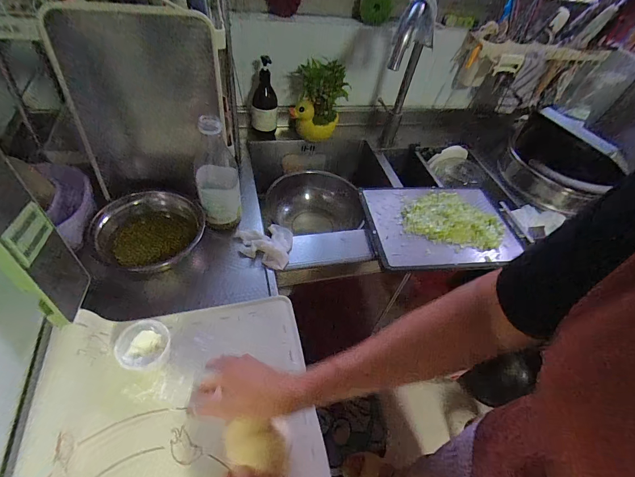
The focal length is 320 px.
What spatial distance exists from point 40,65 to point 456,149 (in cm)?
111.0

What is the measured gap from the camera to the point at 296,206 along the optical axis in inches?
43.23

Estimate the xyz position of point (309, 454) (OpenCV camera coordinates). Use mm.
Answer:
(-12, 318, 474)

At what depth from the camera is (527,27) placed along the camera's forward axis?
1033 mm

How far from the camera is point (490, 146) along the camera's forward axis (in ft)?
3.96

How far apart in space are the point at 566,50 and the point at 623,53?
0.673 ft

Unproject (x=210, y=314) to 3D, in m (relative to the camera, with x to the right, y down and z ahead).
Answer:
(-0.199, 0.140, 0.599)

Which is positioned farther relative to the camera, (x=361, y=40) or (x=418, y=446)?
(x=418, y=446)

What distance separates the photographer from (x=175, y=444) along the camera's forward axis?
1.515 ft

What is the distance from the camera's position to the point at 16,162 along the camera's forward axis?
62.0cm

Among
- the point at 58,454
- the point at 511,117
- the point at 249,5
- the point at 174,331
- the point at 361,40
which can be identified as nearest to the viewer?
the point at 58,454

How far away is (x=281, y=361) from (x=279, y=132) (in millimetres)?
703

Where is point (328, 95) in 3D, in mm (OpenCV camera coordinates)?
(30, -421, 960)

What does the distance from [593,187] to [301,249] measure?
32.78 inches

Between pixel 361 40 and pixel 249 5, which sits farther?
pixel 361 40

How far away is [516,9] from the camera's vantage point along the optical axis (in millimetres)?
1043

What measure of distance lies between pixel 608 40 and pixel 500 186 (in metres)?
0.68

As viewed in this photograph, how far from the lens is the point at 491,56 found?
1018 mm

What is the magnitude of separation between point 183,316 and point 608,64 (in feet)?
5.03

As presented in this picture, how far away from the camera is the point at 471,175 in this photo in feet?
3.30

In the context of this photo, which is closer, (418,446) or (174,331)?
(174,331)

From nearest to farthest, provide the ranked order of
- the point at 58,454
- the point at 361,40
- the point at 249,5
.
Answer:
the point at 58,454 < the point at 249,5 < the point at 361,40

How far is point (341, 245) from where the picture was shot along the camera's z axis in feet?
2.47
